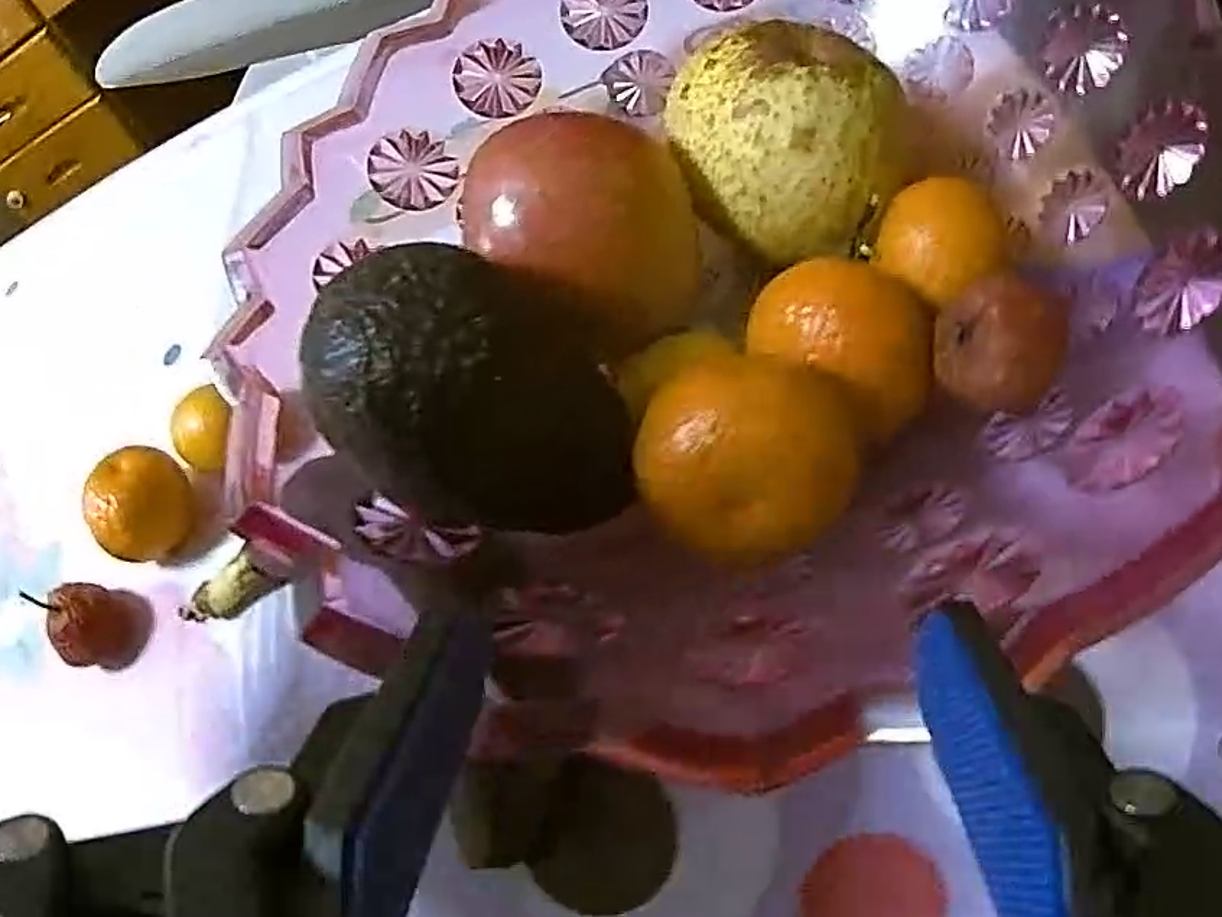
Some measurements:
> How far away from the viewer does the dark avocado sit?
6.6 inches
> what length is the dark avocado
3.0 inches
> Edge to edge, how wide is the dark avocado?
2.1 inches
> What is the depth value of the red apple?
8.0 inches
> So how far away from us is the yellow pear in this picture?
8.2 inches
